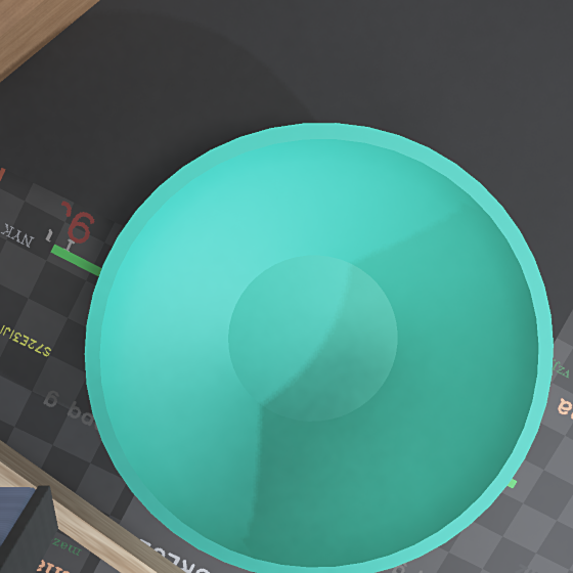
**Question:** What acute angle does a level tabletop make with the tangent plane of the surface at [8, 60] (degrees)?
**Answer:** 90°

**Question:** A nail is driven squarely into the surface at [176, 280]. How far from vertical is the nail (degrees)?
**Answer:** 40°

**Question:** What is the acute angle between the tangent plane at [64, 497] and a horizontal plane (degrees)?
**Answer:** 90°

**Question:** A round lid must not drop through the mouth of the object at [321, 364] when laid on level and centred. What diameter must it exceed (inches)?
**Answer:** 6in

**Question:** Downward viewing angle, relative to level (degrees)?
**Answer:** 83°

